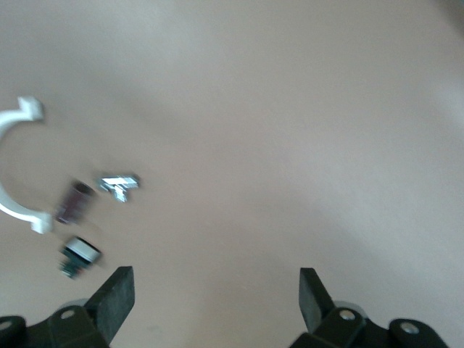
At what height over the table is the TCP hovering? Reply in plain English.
The drop is 273 mm.

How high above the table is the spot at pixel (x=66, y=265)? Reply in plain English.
It's 15 mm up.

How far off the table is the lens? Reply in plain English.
It's 422 mm up.

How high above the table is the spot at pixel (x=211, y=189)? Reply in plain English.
Its height is 0 mm.

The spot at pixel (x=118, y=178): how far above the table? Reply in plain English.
It's 15 mm up.

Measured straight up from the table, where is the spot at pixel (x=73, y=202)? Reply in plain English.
It's 24 mm up.

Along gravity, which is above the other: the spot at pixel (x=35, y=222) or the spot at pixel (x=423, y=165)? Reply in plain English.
The spot at pixel (x=35, y=222) is higher.

